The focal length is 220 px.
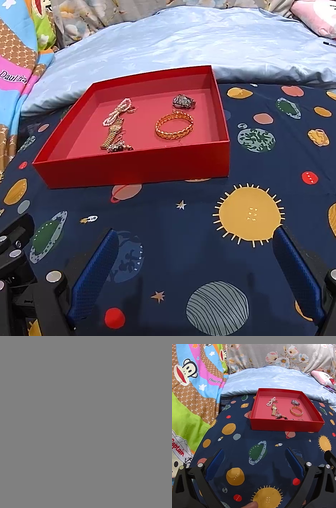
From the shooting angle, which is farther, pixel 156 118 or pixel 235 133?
pixel 156 118

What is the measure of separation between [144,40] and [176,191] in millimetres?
655

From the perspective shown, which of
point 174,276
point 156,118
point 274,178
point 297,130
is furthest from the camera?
point 156,118

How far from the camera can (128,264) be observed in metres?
0.191

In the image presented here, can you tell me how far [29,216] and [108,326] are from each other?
111 millimetres

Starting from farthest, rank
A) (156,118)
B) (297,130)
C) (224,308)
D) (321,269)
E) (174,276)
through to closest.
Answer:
(156,118)
(297,130)
(174,276)
(224,308)
(321,269)

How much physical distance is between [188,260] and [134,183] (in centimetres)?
11.3

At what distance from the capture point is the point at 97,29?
3.415ft

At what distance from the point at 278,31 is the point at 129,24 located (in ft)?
2.360

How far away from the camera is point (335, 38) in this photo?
623 mm

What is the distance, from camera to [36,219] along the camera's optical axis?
24.9 cm

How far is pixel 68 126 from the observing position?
0.334 m

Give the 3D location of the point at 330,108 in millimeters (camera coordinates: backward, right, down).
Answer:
(-317, 292, -113)

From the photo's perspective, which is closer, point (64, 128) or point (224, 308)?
point (224, 308)

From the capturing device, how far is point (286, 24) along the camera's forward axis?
76.9 cm

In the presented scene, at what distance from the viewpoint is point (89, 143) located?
34.1 centimetres

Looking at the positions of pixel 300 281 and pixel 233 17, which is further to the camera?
pixel 233 17

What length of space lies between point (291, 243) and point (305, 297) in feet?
0.091

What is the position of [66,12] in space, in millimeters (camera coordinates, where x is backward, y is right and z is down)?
(-911, -590, -848)

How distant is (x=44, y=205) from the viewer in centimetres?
26.3

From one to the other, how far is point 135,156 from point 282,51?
50.3cm

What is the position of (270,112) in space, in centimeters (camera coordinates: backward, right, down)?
(-32.1, 16.1, -9.0)

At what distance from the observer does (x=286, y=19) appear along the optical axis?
0.811 metres
